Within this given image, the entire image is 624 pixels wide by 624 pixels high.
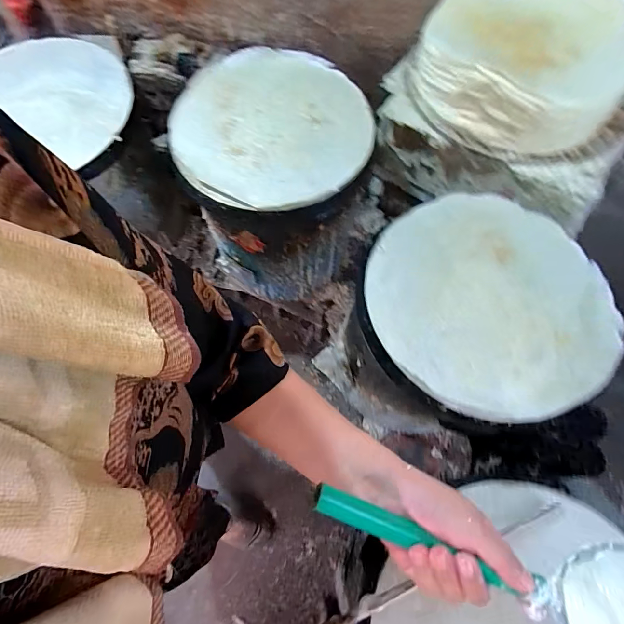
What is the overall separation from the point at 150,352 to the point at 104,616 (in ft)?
0.555

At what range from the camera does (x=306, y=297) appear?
104.6 cm

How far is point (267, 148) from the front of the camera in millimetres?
717

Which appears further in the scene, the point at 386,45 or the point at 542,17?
the point at 386,45

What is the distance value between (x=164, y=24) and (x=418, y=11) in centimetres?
68.2

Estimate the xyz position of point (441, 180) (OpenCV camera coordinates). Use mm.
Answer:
(301, -305, 899)

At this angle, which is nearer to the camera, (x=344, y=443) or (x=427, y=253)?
(x=344, y=443)

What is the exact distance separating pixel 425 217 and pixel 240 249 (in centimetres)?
41.3

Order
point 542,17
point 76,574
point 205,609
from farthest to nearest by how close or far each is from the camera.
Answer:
point 205,609 > point 542,17 > point 76,574

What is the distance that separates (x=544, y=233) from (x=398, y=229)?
0.237 m

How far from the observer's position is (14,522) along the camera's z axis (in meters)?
0.121

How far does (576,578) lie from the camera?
30.7 cm

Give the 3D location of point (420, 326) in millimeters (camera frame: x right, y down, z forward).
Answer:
(171, 25, 594)

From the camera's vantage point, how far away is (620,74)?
0.662m

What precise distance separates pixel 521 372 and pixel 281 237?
491 millimetres

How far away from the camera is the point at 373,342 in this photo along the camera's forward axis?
1.931ft

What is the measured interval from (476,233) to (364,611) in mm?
568

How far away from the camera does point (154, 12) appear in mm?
1010

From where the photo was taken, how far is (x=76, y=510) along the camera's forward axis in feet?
0.469

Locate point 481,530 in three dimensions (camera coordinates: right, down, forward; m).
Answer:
(0.128, 0.167, 0.278)

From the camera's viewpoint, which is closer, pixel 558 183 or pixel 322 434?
pixel 322 434

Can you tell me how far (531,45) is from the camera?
0.731m

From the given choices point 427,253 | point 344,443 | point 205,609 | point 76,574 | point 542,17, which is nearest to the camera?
point 76,574
